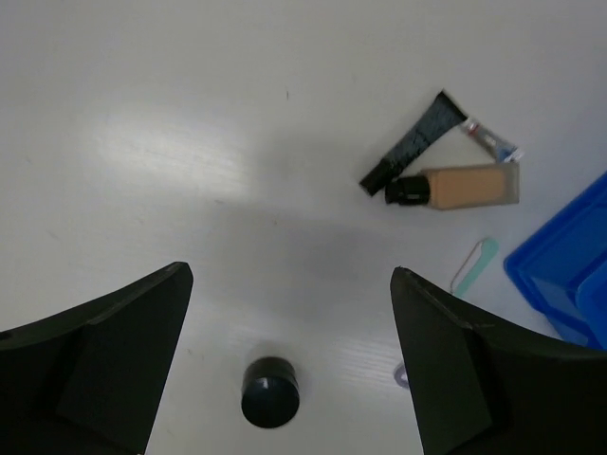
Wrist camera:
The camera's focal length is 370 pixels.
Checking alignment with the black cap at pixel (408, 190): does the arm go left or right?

right

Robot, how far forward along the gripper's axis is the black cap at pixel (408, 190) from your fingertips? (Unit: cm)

12 centimetres

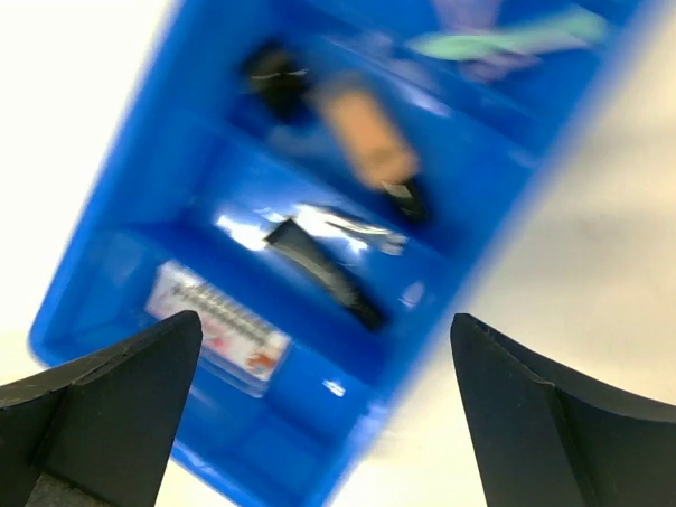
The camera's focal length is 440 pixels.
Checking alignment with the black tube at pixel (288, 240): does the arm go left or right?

left

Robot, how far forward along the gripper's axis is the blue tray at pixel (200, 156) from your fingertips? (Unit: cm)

16 centimetres

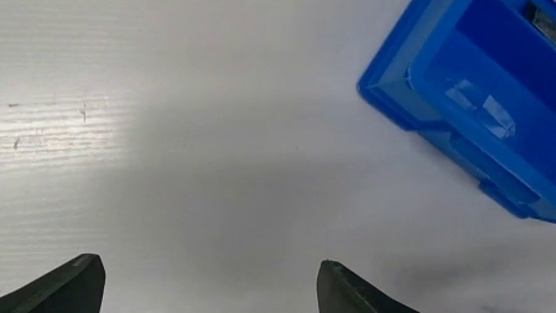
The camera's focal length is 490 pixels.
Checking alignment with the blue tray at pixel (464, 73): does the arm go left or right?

right

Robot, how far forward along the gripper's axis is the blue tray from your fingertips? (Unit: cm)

24 centimetres

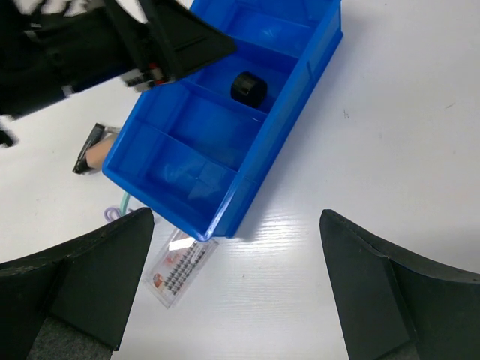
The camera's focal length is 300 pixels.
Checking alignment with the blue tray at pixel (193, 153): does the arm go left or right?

left

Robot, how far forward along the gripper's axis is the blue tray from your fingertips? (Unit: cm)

24 centimetres

